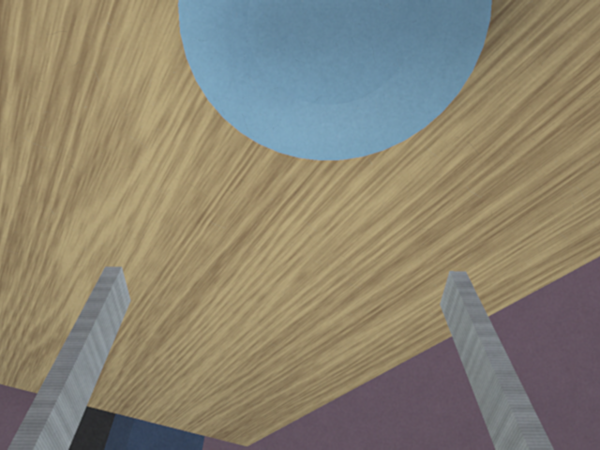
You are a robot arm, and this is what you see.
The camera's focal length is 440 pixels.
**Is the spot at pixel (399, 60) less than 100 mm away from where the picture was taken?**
no

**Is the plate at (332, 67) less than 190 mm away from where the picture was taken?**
no

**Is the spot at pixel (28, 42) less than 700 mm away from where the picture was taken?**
yes

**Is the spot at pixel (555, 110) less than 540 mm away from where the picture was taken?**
yes

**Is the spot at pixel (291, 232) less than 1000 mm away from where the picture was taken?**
yes

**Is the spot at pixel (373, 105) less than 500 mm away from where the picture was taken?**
yes

